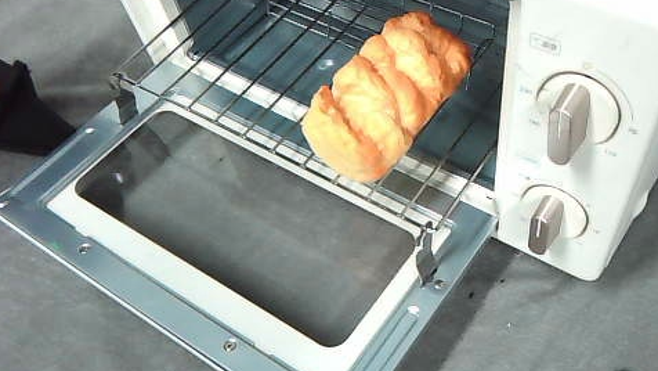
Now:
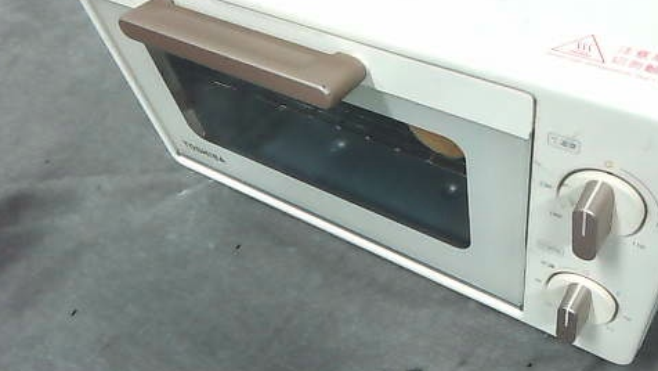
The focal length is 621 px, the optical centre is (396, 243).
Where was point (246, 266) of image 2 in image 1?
[230, 181]
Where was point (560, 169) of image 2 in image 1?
[541, 73]
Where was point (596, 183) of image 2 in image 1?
[573, 86]
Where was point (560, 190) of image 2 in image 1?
[539, 95]
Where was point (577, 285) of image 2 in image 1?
[550, 197]
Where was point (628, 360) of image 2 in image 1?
[595, 276]
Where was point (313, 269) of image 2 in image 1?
[296, 186]
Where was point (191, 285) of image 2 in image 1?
[174, 197]
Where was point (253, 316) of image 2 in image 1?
[236, 228]
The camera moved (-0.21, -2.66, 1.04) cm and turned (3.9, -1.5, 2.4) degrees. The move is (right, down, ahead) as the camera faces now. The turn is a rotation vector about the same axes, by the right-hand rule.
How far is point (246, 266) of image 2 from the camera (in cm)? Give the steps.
In image 1: (230, 181)
Lens distortion: small
Without the rotation = (230, 181) rotated by (-3.9, 1.5, -2.4) degrees = (246, 230)
Shift in y = 230 - 266 = -36 px
Pixels from centre = 230 - 243 = -13 px
Depth = (focal length * move down - pixels from centre * move ahead) / shift = (621 * (-2.66) - (-13) * 1.04) / (-36) = (-1651.86 - (-13.52)) / (-36) = -1638.34 / (-36) = 45.5 cm
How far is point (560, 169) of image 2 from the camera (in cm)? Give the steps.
In image 1: (541, 73)
Lens distortion: small
Without the rotation = (541, 73) rotated by (-3.9, 1.5, -2.4) degrees = (549, 111)
Shift in y = 111 - 169 = -58 px
Pixels from centre = 111 - 243 = -132 px
Depth = (focal length * move down - pixels from centre * move ahead) / shift = (621 * (-2.66) - (-132) * 1.04) / (-58) = (-1651.86 - (-137.28)) / (-58) = -1514.58 / (-58) = 26.1 cm
